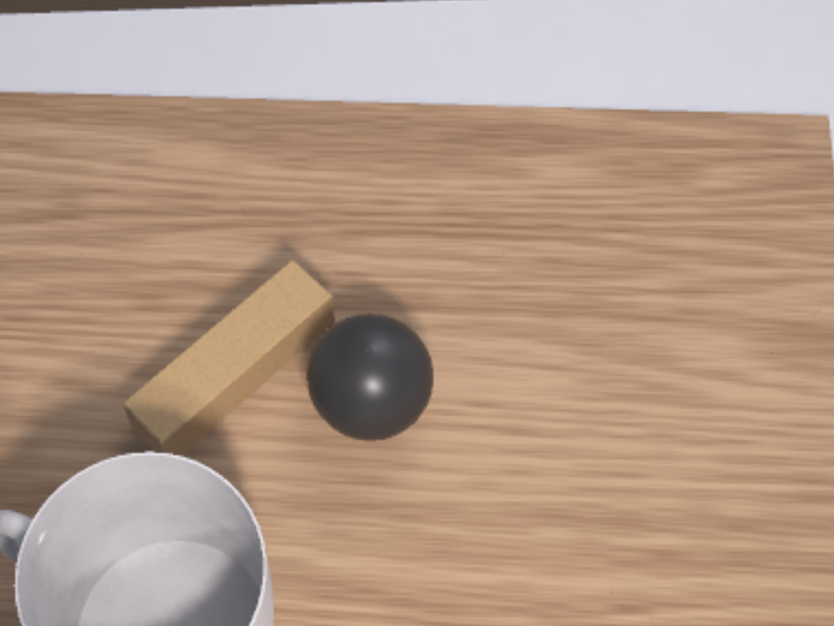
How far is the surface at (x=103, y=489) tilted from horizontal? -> Roughly 89°.
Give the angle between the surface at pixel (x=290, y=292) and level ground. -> Roughly 0°.
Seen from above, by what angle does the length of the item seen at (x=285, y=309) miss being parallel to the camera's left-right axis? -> Roughly 45°.
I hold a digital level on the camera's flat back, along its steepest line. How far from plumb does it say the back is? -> Roughly 63°.
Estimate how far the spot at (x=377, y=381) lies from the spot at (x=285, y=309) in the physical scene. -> Roughly 6.8 centimeters.
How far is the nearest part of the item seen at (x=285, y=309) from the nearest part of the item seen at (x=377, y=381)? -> Roughly 1.3 centimeters.
